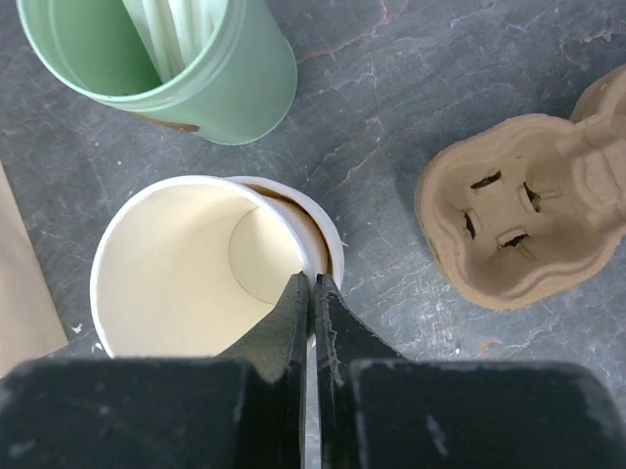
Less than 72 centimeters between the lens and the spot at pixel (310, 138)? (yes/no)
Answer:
Yes
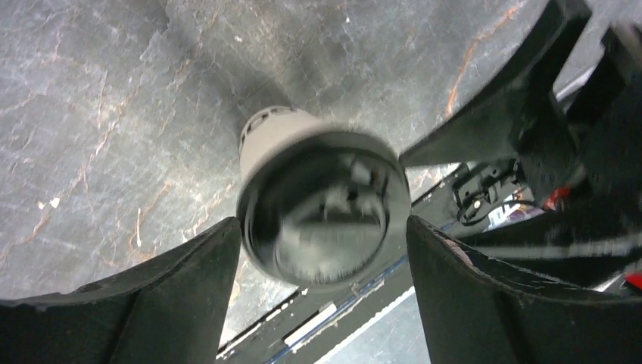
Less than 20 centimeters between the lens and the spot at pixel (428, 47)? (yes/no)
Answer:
No
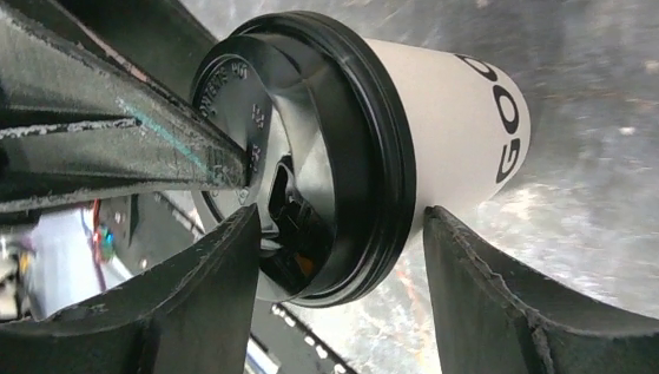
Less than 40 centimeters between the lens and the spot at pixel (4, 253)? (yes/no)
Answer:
No
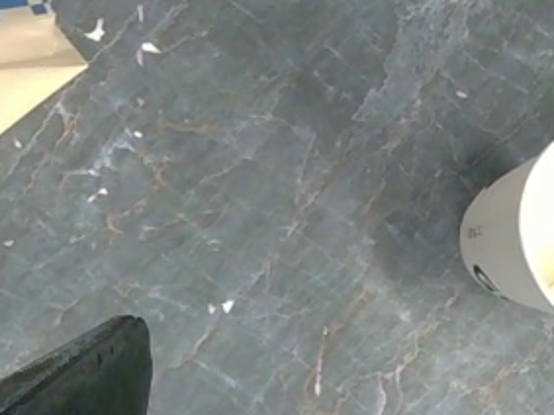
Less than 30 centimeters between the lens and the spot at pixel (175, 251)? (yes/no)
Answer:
No
